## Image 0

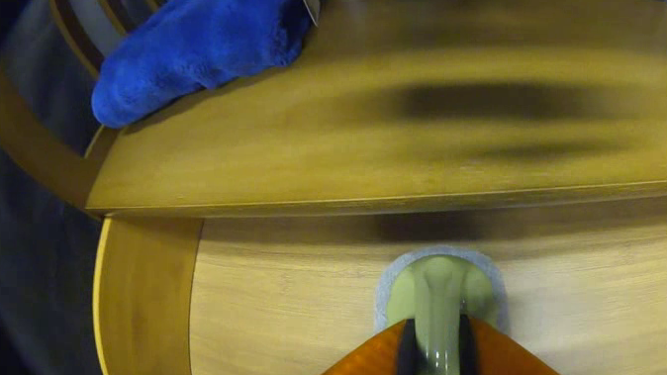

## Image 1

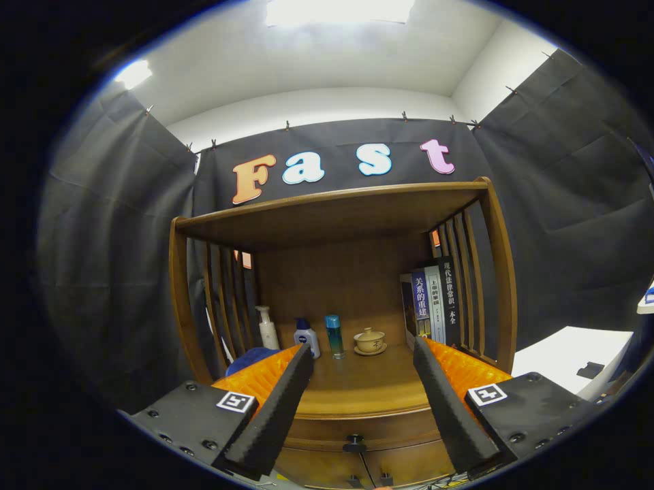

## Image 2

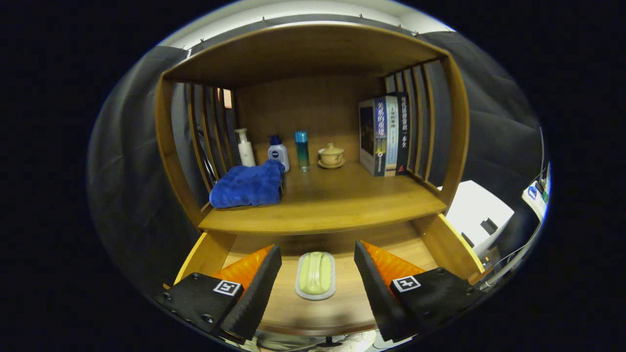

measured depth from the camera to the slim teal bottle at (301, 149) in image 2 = 482 millimeters
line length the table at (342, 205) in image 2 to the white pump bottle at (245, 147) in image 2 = 363 millimeters
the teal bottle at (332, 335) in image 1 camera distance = 539 millimeters
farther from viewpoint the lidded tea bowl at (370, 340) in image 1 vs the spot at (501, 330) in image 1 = The lidded tea bowl at (370, 340) in image 1
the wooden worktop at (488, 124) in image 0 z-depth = 108 millimeters
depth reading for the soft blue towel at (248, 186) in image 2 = 314 millimeters
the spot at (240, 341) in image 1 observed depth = 486 millimeters
